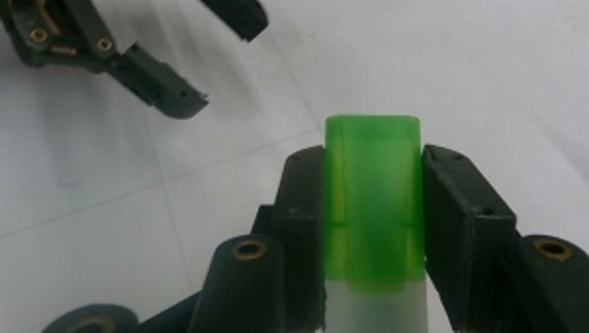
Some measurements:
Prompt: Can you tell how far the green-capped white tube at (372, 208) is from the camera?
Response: about 84 millimetres

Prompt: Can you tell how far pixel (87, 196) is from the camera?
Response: about 232 millimetres

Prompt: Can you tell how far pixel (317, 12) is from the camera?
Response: about 304 millimetres

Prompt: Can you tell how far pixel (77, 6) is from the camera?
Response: about 178 millimetres

